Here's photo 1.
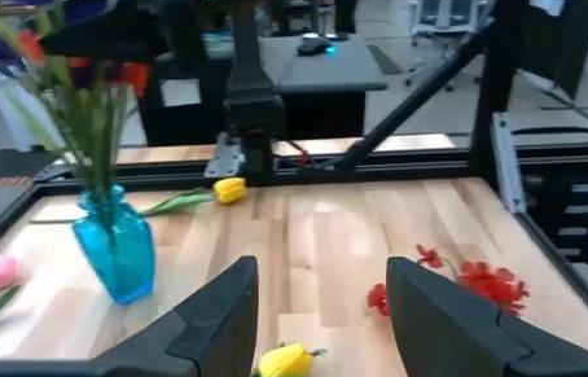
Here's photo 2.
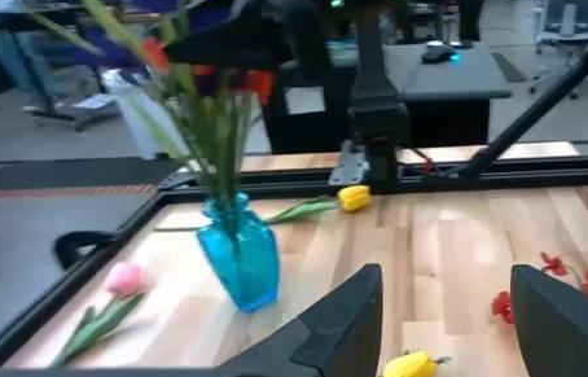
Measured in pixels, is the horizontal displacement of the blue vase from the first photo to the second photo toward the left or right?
Right
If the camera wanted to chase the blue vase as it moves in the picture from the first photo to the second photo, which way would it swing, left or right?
Right
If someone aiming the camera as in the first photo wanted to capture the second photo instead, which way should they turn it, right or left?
Left
